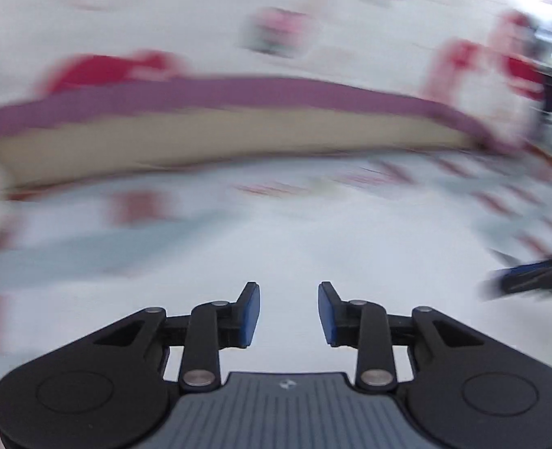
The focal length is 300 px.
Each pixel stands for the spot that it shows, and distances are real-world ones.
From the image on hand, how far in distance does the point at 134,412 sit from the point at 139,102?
15.01 inches

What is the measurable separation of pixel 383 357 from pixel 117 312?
0.248 metres

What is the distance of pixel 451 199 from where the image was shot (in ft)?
1.584

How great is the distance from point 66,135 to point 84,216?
0.384 feet

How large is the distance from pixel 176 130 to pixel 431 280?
0.387 meters

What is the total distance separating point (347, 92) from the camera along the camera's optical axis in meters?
0.463

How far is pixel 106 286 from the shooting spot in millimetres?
258

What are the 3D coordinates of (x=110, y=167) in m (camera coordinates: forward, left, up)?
(0.385, 0.238, 0.080)

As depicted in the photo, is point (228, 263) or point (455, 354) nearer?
point (455, 354)

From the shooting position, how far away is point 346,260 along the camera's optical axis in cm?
33.1

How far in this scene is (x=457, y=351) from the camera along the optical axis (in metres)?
0.062

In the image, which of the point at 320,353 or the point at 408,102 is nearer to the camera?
the point at 320,353

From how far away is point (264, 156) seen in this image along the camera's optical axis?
480 millimetres

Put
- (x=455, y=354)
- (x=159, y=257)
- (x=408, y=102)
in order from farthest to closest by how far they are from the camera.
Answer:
(x=408, y=102)
(x=159, y=257)
(x=455, y=354)

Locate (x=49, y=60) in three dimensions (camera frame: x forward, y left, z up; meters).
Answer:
(0.247, 0.275, 0.194)

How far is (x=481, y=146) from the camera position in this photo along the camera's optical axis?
748 mm

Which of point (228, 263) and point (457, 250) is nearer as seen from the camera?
point (228, 263)

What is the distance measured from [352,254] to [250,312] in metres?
0.251

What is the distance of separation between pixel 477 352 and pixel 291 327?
0.209 metres

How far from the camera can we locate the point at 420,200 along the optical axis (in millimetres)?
458

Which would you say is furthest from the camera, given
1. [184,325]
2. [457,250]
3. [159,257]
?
[457,250]

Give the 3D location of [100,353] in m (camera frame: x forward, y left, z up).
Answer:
(0.064, 0.046, -0.033)

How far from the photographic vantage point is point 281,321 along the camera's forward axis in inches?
10.25
